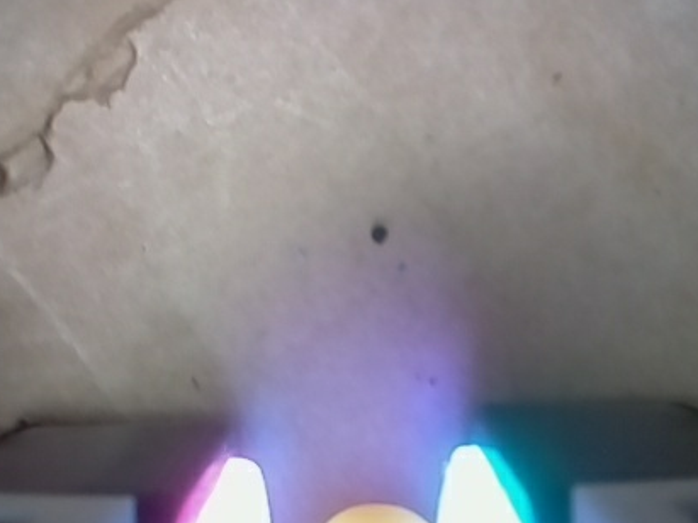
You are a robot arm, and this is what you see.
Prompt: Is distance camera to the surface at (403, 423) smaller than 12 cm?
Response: Yes.

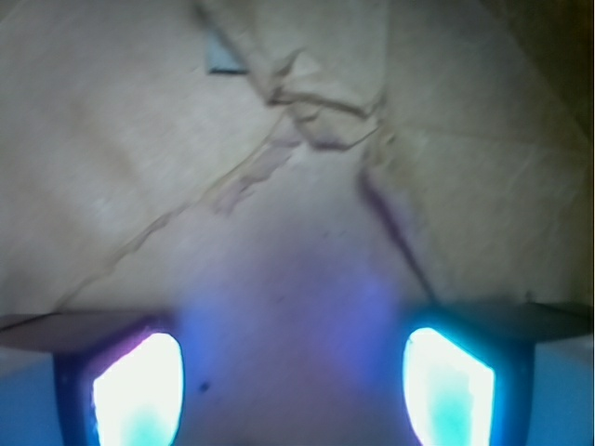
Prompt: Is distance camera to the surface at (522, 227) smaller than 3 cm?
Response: No.

